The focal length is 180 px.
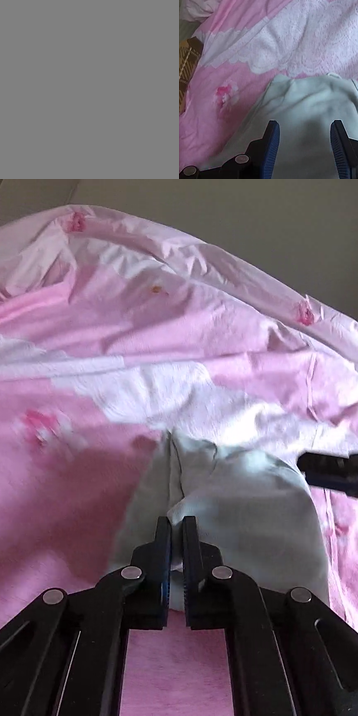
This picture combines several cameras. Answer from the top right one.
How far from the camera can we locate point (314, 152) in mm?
154

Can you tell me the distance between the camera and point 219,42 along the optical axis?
0.500m

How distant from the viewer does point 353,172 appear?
0.068m

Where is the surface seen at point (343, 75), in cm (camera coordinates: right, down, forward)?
(8.8, -1.6, 19.8)

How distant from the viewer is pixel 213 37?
536 millimetres

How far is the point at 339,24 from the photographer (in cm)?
20.6

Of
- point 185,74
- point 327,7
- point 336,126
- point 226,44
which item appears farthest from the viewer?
point 185,74

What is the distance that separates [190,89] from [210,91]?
172mm

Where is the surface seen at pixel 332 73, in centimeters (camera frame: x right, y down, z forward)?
(7.6, -1.9, 20.3)

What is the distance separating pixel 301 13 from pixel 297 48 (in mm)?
59

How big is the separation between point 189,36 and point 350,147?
1511 mm

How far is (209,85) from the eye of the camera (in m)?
0.383

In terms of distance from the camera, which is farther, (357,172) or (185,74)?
(185,74)

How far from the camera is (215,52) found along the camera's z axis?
49.4cm

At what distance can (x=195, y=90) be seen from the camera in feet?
1.462

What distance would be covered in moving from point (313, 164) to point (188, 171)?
11.3 cm

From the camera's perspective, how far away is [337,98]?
17.3cm

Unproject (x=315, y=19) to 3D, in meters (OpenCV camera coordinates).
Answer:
(0.066, -0.103, 0.242)

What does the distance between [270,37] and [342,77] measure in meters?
0.150

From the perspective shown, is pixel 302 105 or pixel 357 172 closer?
pixel 357 172

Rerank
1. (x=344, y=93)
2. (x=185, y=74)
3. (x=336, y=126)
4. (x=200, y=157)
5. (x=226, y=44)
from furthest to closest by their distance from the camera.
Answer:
(x=185, y=74) → (x=226, y=44) → (x=200, y=157) → (x=344, y=93) → (x=336, y=126)

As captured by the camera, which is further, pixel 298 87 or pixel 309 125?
pixel 298 87

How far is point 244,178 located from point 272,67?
23.7cm
